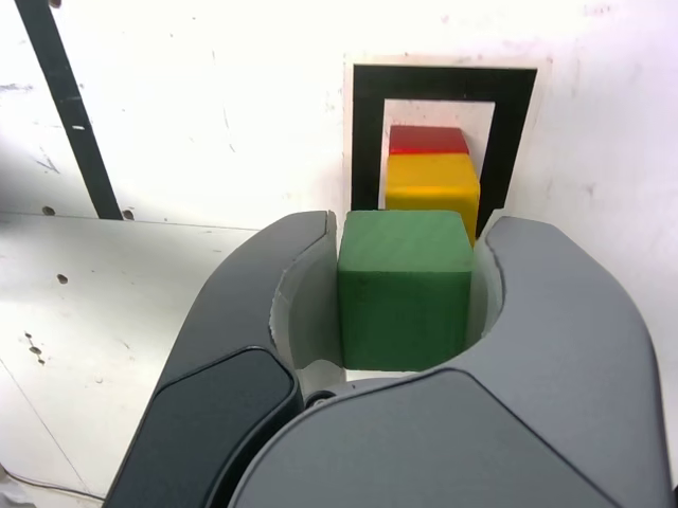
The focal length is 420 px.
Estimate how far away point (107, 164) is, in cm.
28.1
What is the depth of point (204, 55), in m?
0.233
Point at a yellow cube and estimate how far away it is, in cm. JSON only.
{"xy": [422, 180], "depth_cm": 17.7}
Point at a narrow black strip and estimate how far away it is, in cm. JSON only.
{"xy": [38, 21], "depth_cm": 23.4}
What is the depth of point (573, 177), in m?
0.245
